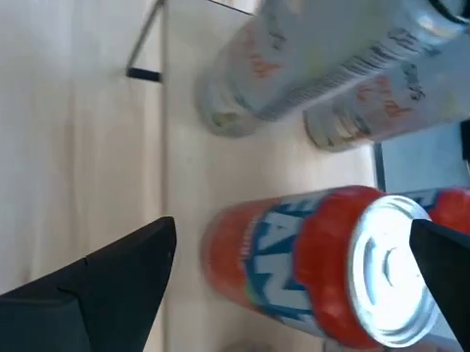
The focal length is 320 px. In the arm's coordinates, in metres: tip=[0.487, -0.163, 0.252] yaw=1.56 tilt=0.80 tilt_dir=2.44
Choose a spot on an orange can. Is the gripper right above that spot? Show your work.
Orange can: at (294, 259)
Where the gripper would land: (279, 231)
Error right in the image: about 0.002 m
Error up in the image: about -0.010 m
Image right, in the arm's axes = (cos(yaw), sin(yaw)) = (cos(1.56), sin(1.56)) = (0.011, 1.000)
Image up, in the arm's axes = (-sin(yaw), cos(yaw)) = (-1.000, 0.011)
Move = error right * image right + error up * image up = 0.002 * (0.011, 1.000) + (-0.010) * (-1.000, 0.011) = (0.010, 0.002) m
Goal = tip + move = (0.487, -0.163) + (0.010, 0.002) = (0.497, -0.161) m
Length of the move = sqrt(0.010^2 + 0.002^2) = 0.010 m
Lined up (within 0.02 m)? 0.010 < 0.02, so yes
